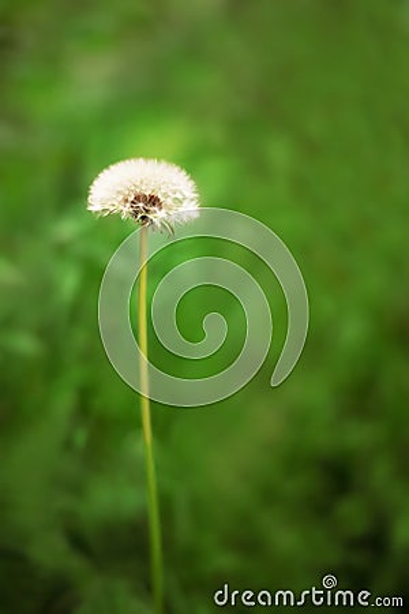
the dandelion seed longest dimension ... 44 mm
the dandelion seed distance from lens ... 497 mm
